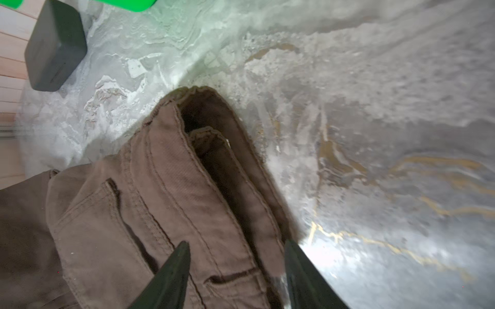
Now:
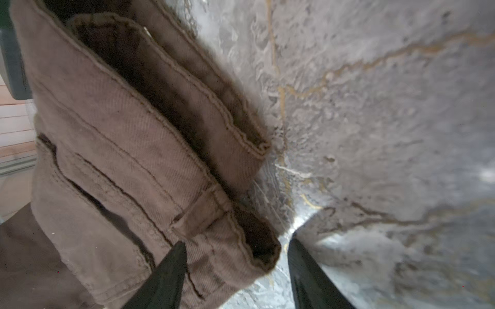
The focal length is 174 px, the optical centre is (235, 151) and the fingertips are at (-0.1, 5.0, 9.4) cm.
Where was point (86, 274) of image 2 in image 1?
[91, 297]
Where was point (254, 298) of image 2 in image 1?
out of view
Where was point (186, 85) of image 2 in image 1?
[252, 195]
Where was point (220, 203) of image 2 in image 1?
[259, 285]
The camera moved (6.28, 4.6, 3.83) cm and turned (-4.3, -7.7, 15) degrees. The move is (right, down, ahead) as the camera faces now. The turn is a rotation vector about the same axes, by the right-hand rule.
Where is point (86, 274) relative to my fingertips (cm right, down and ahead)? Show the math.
In image 1: (91, 297)
Lens distortion: small
With the camera's turn undone = (91, 297) rotated by (4.3, 7.7, -15) degrees = (167, 291)
Parallax in x = 167 - 86 = 81 px
Pixels from centre = 167 - 235 = -68 px
Depth = (focal length * move right - pixels from centre * move ahead) / parallax = (174 * 6.28 - (-68) * 3.83) / 81 = (1092.72 - (-260.44)) / 81 = 1353.16 / 81 = 16.7 cm
Right of the camera ~ -14.3 cm
Down from the camera ~ 11.1 cm
From the fingertips = (right, down, depth) - fingertips = (-14.3, 11.1, 16.7) - (-0.1, 5.0, 9.4) = (-14.2, 6.1, 7.3) cm
Between the fingers? no
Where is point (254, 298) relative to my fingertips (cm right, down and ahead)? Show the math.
In image 1: out of view, so can't triangulate
Estimated depth ~ 13.5 cm
Right of the camera ~ 1.5 cm
Down from the camera ~ 10.7 cm
From the fingertips = (right, down, depth) - fingertips = (1.5, 10.7, 13.5) - (-0.1, 5.0, 9.4) = (1.6, 5.7, 4.1) cm
Between the fingers? no
